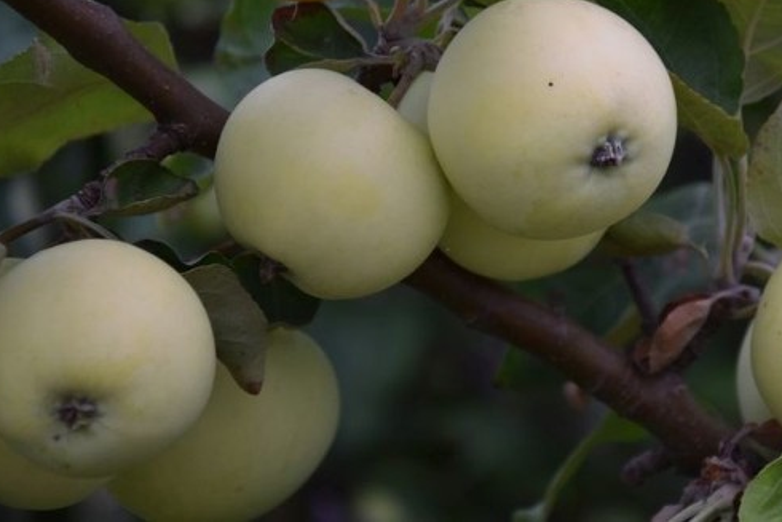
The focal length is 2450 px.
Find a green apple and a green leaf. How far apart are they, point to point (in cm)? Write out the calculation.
Green apple: at (552, 117), depth ≈ 58.3 cm
Green leaf: at (659, 19), depth ≈ 65.9 cm
Gap across the image ≈ 4.2 cm
Depth gap = 65.9 − 58.3 = 7.6 cm
Distance = √(gap across the image² + depth gap²) = √(4.2² + 7.6²) = 8.7 cm
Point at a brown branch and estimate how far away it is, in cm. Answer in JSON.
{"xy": [433, 276], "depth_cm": 66.4}
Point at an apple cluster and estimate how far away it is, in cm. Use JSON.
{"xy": [454, 152], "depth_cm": 59.5}
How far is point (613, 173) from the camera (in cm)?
59.1
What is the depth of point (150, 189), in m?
0.628
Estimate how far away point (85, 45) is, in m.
0.629
